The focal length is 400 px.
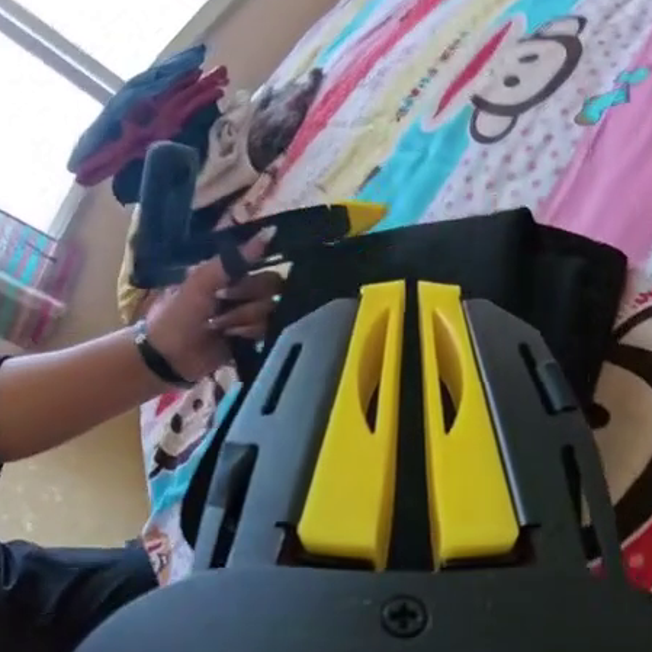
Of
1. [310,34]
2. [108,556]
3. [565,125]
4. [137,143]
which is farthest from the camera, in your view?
[310,34]

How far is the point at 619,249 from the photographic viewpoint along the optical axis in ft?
0.607

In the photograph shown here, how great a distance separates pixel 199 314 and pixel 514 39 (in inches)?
15.69

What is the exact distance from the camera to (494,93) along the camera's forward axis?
0.310 meters

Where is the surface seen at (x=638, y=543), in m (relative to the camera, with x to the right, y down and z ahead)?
(0.127, 0.096, 0.124)

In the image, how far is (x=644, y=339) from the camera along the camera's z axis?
0.157 m

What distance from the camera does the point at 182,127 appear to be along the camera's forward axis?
24.47 inches

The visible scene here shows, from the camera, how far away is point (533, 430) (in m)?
0.070

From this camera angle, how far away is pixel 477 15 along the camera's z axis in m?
0.389

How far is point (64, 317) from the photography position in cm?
134.0

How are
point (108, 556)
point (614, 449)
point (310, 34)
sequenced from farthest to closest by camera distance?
point (310, 34) → point (108, 556) → point (614, 449)

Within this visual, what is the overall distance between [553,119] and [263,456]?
0.313 meters

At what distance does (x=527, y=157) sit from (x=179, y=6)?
1.681 metres

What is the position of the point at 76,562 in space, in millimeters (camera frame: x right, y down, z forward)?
(-293, 265, 379)

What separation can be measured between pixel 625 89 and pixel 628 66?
33 mm

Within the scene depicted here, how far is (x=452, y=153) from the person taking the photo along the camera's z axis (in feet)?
1.056

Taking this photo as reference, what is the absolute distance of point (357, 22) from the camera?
2.524ft

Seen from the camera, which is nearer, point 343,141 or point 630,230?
point 630,230

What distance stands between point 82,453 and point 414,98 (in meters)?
1.503

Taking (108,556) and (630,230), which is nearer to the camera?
(630,230)

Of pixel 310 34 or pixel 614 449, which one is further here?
pixel 310 34

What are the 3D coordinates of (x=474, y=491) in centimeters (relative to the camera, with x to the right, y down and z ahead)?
(2.5, 2.9, 6.5)

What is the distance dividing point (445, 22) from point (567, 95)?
0.988 feet
